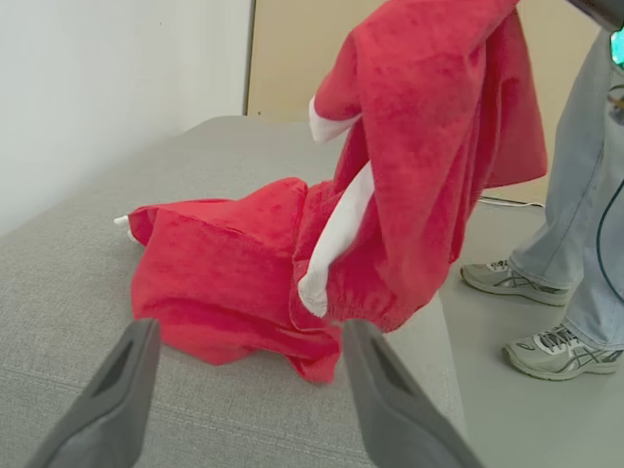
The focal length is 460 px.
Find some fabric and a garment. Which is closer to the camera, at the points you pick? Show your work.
Fabric: pixel (271, 265), depth ≈ 35.3 cm
Garment: pixel (552, 260), depth ≈ 105.6 cm
Depths: 35.3 < 105.6
Closer: fabric
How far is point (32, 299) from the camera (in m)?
0.411
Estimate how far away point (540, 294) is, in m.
1.136
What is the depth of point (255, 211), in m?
0.376
